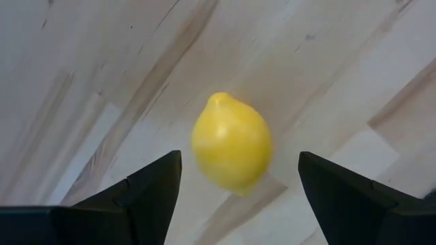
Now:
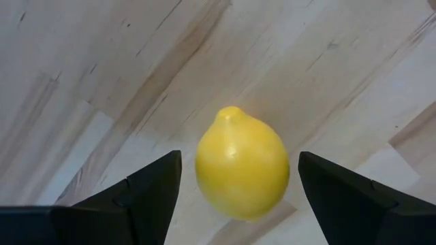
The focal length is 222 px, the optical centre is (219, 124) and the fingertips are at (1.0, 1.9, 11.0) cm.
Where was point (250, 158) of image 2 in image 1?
[238, 137]
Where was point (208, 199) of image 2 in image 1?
[205, 173]
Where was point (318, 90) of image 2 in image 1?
[299, 76]
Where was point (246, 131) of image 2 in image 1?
[233, 112]
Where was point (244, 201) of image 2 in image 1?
[236, 174]
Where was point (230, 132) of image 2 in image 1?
[219, 113]
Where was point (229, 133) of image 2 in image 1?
[218, 114]
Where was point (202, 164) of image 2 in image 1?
[197, 144]
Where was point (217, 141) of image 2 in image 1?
[209, 123]
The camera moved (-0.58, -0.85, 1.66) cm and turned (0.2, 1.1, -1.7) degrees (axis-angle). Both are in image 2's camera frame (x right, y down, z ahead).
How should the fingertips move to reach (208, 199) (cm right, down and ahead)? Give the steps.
Match in image 1: (205, 173)
Lens distortion: small
Without the rotation = (205, 173) rotated by (-0.2, -1.1, 1.7) degrees = (199, 173)
Parallax in y = 173 − 199 = -26 px
Pixels from centre = 173 − 124 = 49 px
Depth = (focal length × move down − pixels from centre × move ahead) ÷ parallax = (222 × (-0.85) − 49 × 1.66) ÷ (-26) = (-188.7 − 81.34) ÷ (-26) = -270.04 ÷ (-26) = 10.4 cm
Right of the camera = (x − centre x) × depth ÷ focal length = (208 − 219) × 10.4 ÷ 222 = -0.5 cm
Down from the camera = (y − centre y) × depth ÷ focal length = (199 − 124) × 10.4 ÷ 222 = 3.5 cm
Offset = (right, down, depth) − fingertips = (-0.5, 3.5, 10.4) − (1.0, 1.9, 11.0) = (-1.5, 1.6, -0.6) cm
Between the fingers? maybe
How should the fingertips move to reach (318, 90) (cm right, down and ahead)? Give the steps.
Match in image 1: (299, 76)
Lens distortion: small
Without the rotation = (299, 76) rotated by (-0.2, -1.1, 1.7) degrees = (296, 79)
Parallax in x = 296 − 318 = -22 px
Pixels from centre = 296 − 219 = 77 px
Depth = (focal length × move right − pixels from centre × move ahead) ÷ parallax = (222 × (-0.58) − 77 × 1.66) ÷ (-22) = (-128.76 − 127.82) ÷ (-22) = -256.58 ÷ (-22) = 11.7 cm
Right of the camera = (x − centre x) × depth ÷ focal length = (318 − 219) × 11.7 ÷ 222 = 5.2 cm
Down from the camera = (y − centre y) × depth ÷ focal length = (90 − 124) × 11.7 ÷ 222 = -1.8 cm
Offset = (right, down, depth) − fingertips = (5.2, -1.8, 11.7) − (1.0, 1.9, 11.0) = (4.2, -3.7, 0.7) cm
Between the fingers? no
